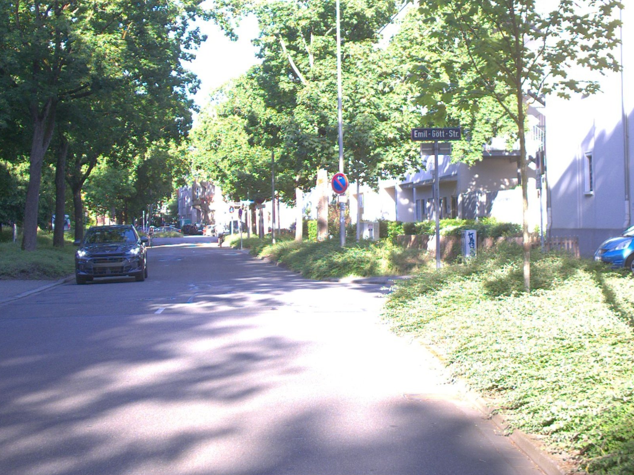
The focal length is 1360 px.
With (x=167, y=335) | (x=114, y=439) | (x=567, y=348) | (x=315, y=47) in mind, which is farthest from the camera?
(x=315, y=47)

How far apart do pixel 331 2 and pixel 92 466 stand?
138 ft

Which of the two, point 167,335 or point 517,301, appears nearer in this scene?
point 517,301

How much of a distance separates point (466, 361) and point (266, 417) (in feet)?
10.6

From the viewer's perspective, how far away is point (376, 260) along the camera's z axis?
1438 inches

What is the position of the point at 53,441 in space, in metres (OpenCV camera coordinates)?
(-1.82, 1.40, 9.38)

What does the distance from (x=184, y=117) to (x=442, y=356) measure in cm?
4167

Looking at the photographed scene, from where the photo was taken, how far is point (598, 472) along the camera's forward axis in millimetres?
7407

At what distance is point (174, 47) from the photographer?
48.7m

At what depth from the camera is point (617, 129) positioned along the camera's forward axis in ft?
130

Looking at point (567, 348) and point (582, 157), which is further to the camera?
point (582, 157)

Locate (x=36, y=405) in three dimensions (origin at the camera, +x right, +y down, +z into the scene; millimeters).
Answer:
(-2361, 1403, 11435)

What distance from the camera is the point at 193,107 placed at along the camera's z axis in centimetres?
5450

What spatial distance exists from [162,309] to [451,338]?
903 cm

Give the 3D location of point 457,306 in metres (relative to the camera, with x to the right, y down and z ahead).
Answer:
(1.77, 0.87, 17.29)

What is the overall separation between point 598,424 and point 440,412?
315 centimetres

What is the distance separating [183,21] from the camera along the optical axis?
152 ft

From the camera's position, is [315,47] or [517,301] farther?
[315,47]

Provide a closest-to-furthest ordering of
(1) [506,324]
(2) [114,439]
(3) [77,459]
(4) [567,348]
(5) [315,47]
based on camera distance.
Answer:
(3) [77,459]
(2) [114,439]
(4) [567,348]
(1) [506,324]
(5) [315,47]

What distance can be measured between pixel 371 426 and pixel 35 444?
251 cm

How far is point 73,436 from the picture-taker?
9.56 meters

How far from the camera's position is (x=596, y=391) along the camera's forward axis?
27.9 ft

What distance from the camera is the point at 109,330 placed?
18883mm
